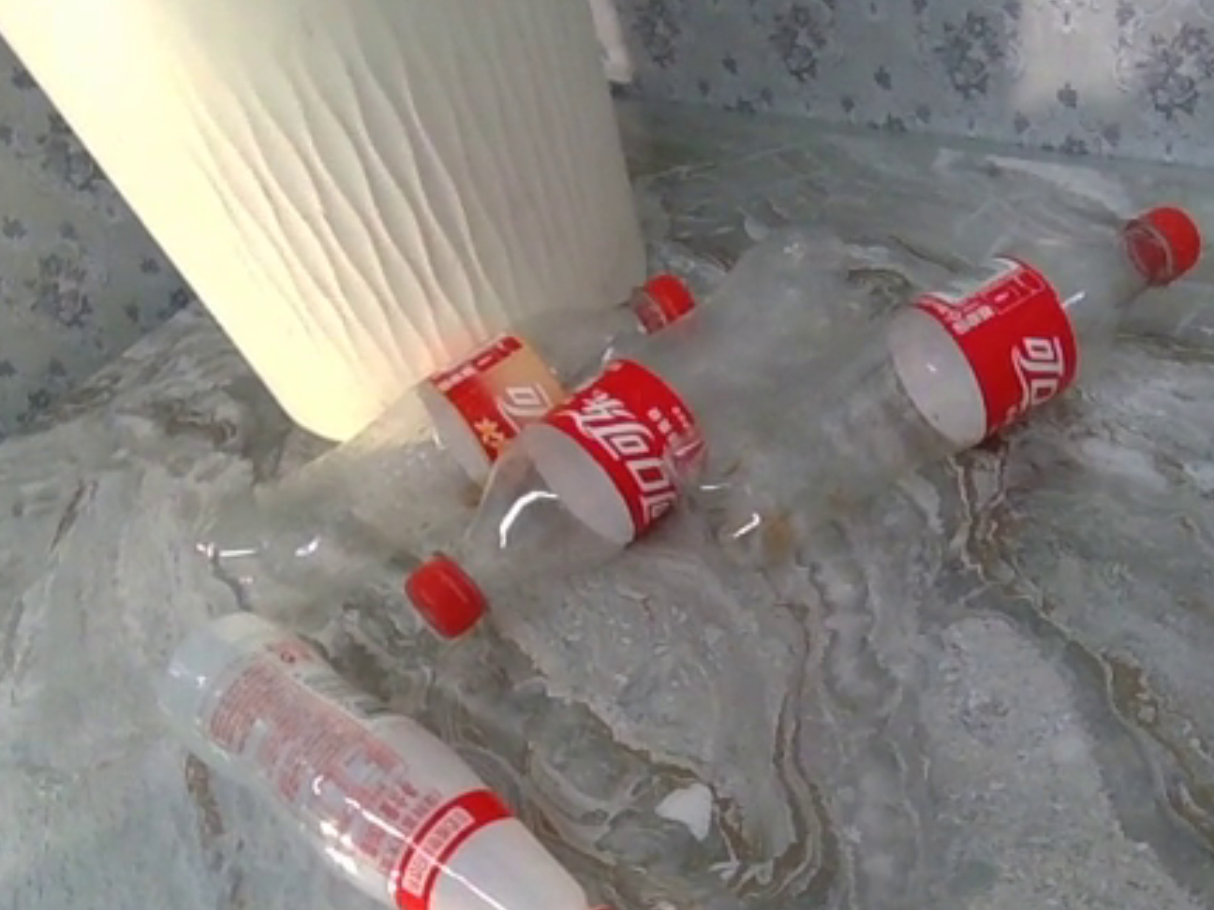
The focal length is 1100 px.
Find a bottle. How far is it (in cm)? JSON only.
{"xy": [392, 807], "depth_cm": 34.4}
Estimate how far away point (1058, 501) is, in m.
0.427
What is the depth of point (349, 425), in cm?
54.4
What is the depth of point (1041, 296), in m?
0.423
